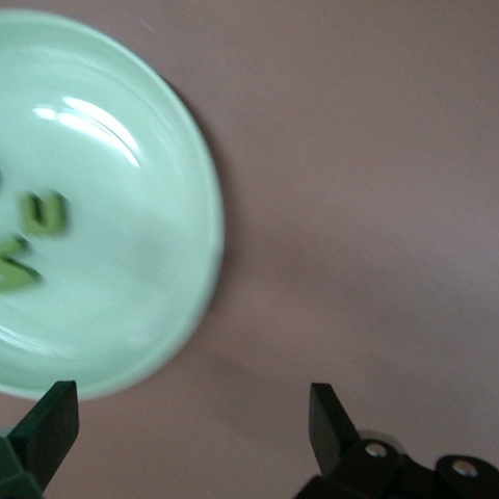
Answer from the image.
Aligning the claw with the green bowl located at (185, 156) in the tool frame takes 0.6 centimetres to the left and 10.7 centimetres up.
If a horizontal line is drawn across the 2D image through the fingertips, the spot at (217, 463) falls below it.
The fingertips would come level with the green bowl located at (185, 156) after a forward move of 4.7 centimetres.
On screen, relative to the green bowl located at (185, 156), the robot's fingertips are lower.
